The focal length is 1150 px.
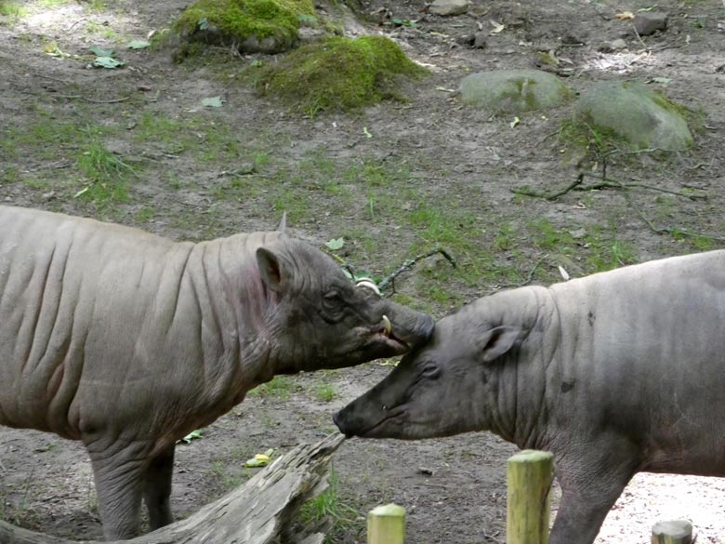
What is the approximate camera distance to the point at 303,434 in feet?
22.2

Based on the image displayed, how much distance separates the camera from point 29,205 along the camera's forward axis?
8945 millimetres

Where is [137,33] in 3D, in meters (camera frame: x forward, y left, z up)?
(12.55, 2.47, 2.62)

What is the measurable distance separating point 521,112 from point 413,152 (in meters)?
1.27

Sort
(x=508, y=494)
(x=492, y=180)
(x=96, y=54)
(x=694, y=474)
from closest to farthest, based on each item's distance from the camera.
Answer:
(x=508, y=494) → (x=694, y=474) → (x=492, y=180) → (x=96, y=54)

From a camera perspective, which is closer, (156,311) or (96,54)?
(156,311)

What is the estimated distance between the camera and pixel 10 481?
20.2ft

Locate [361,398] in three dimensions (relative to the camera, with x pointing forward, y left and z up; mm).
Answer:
(5664, 7, -625)

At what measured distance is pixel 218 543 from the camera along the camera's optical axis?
177 inches

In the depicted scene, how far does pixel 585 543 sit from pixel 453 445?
1.69 metres

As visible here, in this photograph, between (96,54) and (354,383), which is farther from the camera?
(96,54)

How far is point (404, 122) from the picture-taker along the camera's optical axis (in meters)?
11.0

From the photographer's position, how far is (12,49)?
11984 millimetres

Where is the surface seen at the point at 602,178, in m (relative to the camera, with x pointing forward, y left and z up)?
(9.77, -2.05, 0.80)

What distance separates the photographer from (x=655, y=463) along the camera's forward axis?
526 cm

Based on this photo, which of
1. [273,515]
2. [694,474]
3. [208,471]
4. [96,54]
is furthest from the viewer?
[96,54]

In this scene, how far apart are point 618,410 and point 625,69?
26.7 ft

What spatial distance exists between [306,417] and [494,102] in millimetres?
5149

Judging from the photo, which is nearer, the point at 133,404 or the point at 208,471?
the point at 133,404

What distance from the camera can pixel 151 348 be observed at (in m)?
5.03

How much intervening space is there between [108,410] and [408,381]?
1455mm

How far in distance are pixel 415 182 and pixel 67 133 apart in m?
3.15

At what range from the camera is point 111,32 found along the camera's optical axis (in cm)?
1252
